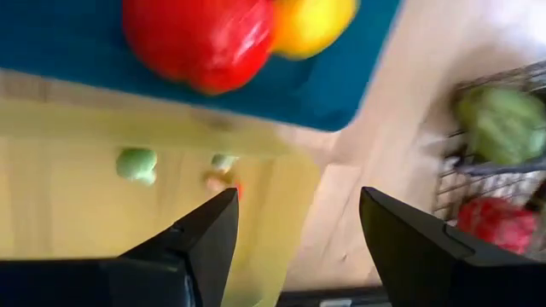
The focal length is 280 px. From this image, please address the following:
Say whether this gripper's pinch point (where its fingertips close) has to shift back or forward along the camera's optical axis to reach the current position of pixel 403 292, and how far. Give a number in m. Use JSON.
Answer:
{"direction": "back", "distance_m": 0.032}

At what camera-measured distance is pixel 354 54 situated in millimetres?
200

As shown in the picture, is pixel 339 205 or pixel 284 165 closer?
pixel 284 165

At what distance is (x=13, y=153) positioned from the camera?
19.4cm

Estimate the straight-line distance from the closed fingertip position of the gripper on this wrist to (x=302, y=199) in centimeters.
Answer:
16.7

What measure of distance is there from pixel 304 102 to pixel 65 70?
0.152 m

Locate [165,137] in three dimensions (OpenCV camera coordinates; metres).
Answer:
(-0.086, -0.012, 0.222)

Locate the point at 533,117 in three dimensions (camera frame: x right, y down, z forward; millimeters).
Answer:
(237, -33, 249)

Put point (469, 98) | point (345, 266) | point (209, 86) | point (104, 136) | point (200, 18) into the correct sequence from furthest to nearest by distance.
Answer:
point (345, 266), point (469, 98), point (104, 136), point (209, 86), point (200, 18)

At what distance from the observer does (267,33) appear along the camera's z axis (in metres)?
0.147

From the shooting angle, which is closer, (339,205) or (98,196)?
(98,196)

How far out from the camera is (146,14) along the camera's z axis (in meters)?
0.134

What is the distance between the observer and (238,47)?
0.141 meters

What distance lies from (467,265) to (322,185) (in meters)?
0.235

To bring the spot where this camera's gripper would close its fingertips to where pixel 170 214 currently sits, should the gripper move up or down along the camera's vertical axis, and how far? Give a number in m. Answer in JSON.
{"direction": "down", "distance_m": 0.039}

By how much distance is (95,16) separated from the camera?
0.573 feet

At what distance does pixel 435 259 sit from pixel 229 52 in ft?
0.405

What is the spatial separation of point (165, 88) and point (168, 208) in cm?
13.7

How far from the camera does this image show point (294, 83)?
0.228 m

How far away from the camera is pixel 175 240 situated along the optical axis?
64mm

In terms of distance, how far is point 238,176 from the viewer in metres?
0.259

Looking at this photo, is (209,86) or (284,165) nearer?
(209,86)

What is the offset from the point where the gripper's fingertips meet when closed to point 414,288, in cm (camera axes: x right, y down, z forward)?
(2.7, 1.7, -3.7)

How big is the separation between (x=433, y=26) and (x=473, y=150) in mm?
145

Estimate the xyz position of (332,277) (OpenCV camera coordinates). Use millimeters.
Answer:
(79, 164, 363)

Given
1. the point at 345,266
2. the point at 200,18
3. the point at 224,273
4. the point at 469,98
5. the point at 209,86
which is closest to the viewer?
the point at 224,273

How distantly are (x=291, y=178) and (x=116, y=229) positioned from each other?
0.169m
